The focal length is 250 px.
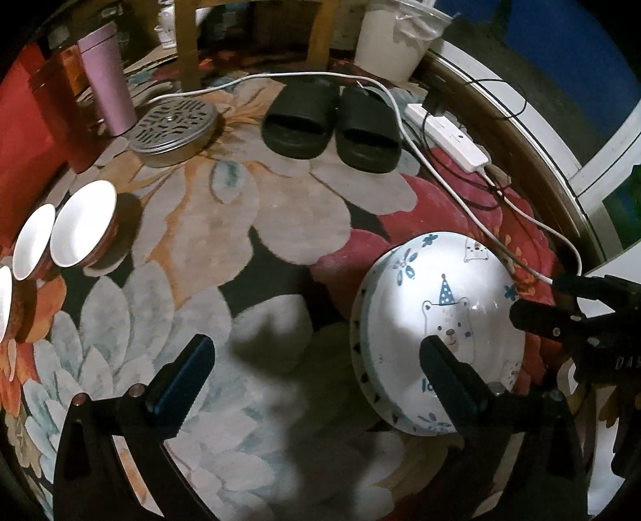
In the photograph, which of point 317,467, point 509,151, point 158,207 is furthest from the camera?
point 509,151

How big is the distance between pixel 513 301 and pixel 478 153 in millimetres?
320

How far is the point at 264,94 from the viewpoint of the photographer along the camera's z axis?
0.360m

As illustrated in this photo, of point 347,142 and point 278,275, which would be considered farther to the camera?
point 347,142

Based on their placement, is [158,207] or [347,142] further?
[347,142]

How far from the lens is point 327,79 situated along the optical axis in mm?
382

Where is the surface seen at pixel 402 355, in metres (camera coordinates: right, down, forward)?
(0.072, 0.077, 0.197)

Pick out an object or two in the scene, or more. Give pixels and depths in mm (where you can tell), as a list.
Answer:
- pink tumbler (106, 75)
- white bucket (396, 35)
- metal perforated lid (174, 126): 253 mm
- white bear-print plate (436, 320): 213 mm

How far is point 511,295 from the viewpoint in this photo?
8.09 inches

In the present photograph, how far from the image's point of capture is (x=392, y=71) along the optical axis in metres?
0.461

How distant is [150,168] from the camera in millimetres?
264

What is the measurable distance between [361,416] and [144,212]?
326 mm

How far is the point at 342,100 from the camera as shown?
1.010 feet

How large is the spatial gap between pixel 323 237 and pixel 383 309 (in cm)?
10.4

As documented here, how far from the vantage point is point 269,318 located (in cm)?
22.0

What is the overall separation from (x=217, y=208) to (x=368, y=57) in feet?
1.817

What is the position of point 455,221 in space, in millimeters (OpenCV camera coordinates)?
(194, -65, 311)

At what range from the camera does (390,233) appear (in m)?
0.280
